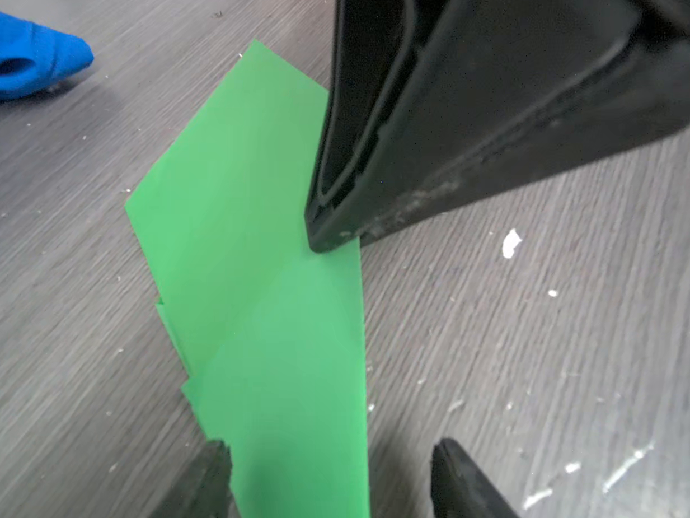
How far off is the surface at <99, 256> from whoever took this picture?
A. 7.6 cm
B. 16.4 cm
B.
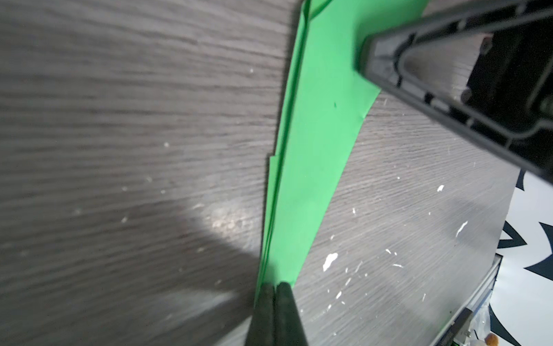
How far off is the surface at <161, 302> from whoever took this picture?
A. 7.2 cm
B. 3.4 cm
A.
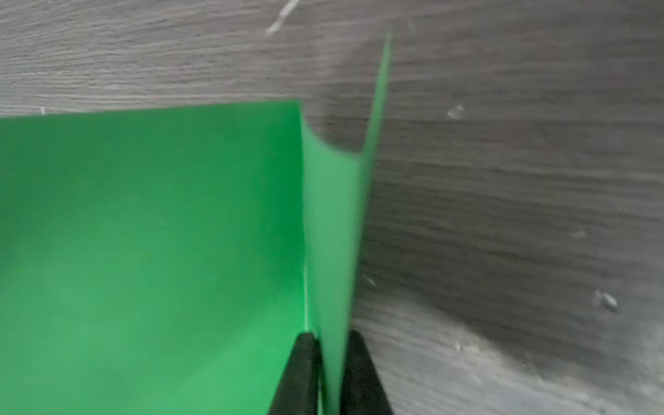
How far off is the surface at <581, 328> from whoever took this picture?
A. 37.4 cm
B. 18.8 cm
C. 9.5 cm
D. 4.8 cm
C.
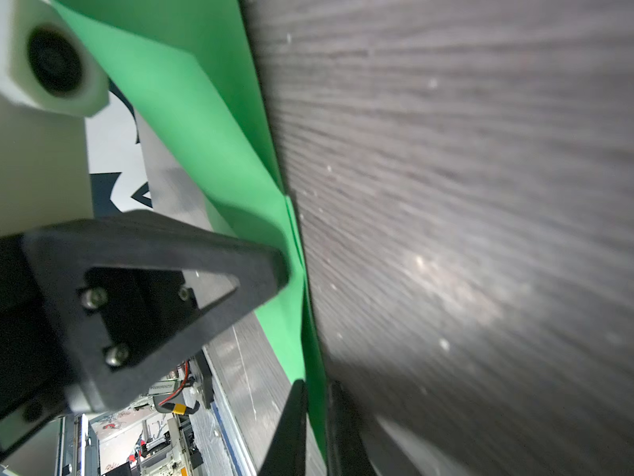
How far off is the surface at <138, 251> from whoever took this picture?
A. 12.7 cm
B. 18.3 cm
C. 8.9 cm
C.
